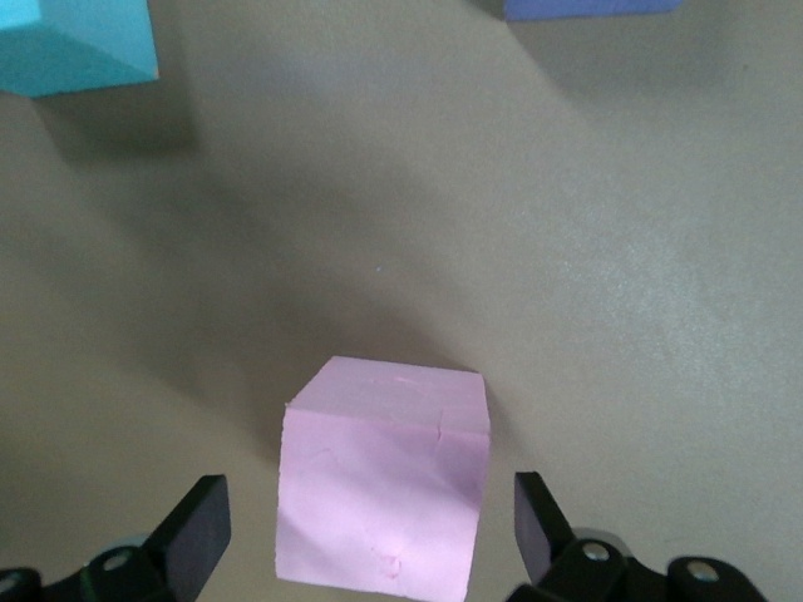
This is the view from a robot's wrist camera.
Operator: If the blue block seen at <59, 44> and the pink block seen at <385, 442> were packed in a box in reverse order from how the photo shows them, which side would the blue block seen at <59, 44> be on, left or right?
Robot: Right
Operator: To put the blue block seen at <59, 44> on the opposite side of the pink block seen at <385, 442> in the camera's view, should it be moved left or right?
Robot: Right
